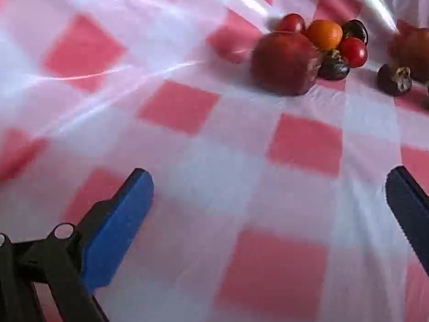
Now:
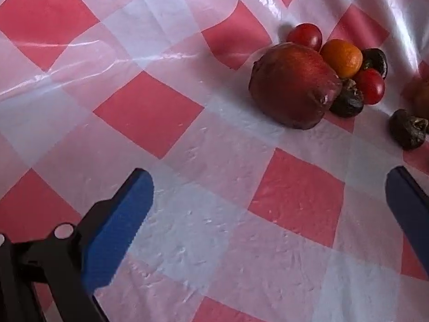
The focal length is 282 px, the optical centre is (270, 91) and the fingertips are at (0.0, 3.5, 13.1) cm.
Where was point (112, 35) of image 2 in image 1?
[139, 58]
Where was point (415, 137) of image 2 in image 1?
[401, 84]
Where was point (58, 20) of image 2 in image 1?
[94, 55]
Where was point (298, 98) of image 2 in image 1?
[290, 74]
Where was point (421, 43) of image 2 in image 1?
[393, 5]
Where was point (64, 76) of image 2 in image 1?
[108, 95]
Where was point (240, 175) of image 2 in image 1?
[256, 137]
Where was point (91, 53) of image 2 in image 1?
[125, 75]
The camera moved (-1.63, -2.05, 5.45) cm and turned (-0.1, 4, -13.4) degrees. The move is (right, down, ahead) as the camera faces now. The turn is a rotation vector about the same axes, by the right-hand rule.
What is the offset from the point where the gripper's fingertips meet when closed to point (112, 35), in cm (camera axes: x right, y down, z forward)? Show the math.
Match in image 1: (139, 58)
Lens distortion: too large to triangulate
Estimated depth: about 16.7 cm
Right of the camera: about -10.7 cm
Down from the camera: about -3.8 cm
From the fingertips = (right, down, depth) - fingertips = (-10.7, -3.8, 16.7) - (0.0, 3.5, 13.1) = (-10.7, -7.3, 3.6) cm
If I closed now, would that point be between the fingertips? no
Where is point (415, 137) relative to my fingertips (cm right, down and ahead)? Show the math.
Match in image 1: (401, 84)
Lens distortion: too large to triangulate
Estimated depth: about 24.1 cm
Right of the camera: about 13.9 cm
Down from the camera: about 4.4 cm
From the fingertips = (right, down, depth) - fingertips = (13.9, 4.4, 24.1) - (0.0, 3.5, 13.1) = (13.9, 0.9, 11.0) cm
If I closed now, would that point be between the fingertips? no
